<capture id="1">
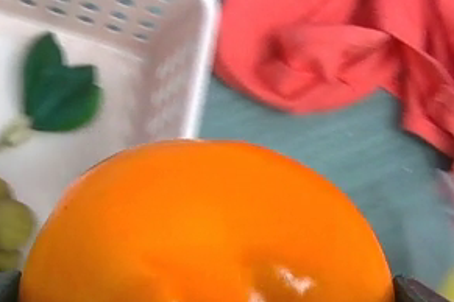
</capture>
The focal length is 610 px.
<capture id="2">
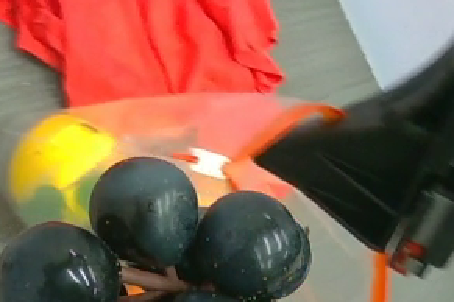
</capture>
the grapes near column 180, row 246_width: 2 centimetres
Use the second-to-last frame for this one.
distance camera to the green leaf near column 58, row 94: 32 centimetres
